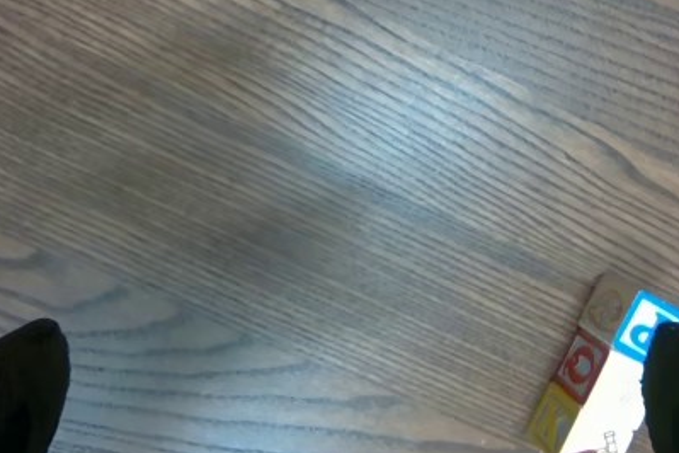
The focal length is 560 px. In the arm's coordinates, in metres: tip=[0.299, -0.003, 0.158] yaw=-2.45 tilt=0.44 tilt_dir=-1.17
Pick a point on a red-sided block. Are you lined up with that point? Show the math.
Red-sided block: pixel (586, 358)
Spot straight below the gripper: (297, 218)
Error right in the picture ≈ 0.138 m
Error up in the picture ≈ -0.067 m
Picture right, in the arm's axes = (cos(yaw), sin(yaw)) = (cos(-2.45), sin(-2.45)) = (-0.770, -0.638)
Picture up, in the arm's axes = (-sin(yaw), cos(yaw)) = (0.638, -0.770)
Move = error right · picture right + error up · picture up = 0.138 · (-0.770, -0.638) + (-0.067) · (0.638, -0.770) = (-0.149, -0.036) m
Goal = tip + move = (0.299, -0.003) + (-0.149, -0.036) = (0.150, -0.039) m
Length of the move = √((-0.149)² + (-0.036)²) = 0.153 m
Lined up (within 0.02 m)? 0.153 ≥ 0.02, so no
